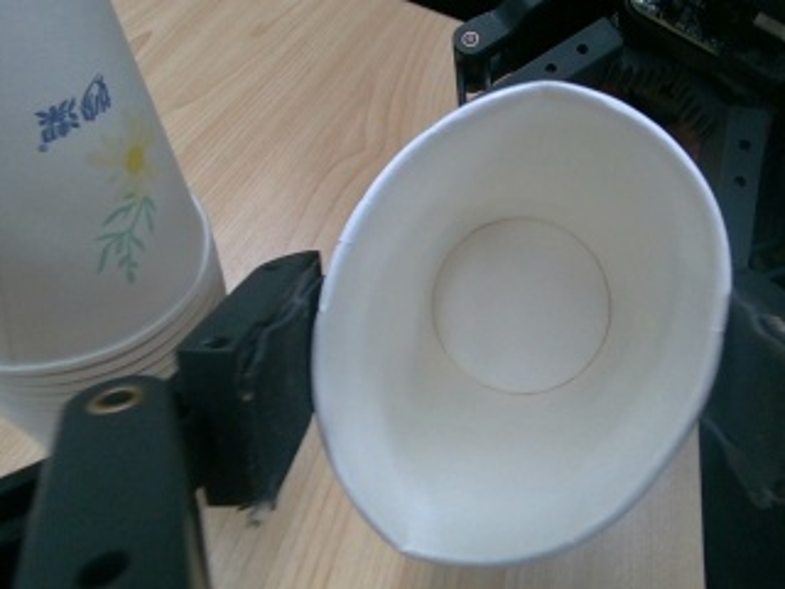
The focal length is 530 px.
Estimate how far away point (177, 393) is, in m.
0.070
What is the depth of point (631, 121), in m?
0.081
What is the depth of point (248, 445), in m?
0.071
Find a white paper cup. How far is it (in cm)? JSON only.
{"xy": [521, 315], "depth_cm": 11.5}
